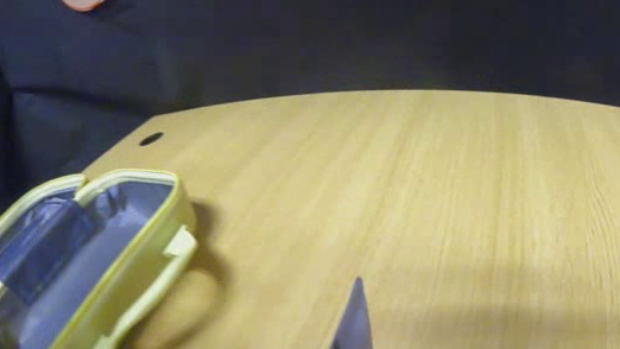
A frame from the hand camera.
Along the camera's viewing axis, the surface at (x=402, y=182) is sixteen inches out.
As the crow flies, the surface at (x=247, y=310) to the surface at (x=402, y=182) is nine inches.
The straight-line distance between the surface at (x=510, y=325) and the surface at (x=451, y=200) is six inches.
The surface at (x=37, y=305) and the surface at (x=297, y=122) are nineteen inches apart.
